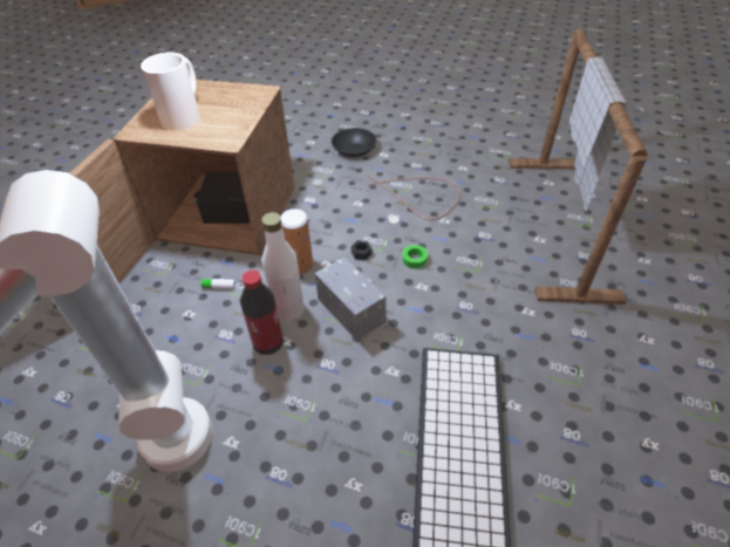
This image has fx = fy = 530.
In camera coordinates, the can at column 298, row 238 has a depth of 997 mm.
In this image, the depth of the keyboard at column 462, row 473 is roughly 781 mm.
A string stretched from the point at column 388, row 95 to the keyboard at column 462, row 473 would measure 1133 mm.
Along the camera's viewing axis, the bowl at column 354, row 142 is 1385 mm out.
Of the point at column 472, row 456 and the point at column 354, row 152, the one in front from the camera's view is the point at column 472, row 456.
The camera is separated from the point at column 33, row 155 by 1385 mm.
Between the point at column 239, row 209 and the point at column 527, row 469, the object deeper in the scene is the point at column 239, row 209.
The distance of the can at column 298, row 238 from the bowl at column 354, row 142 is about 488 mm.
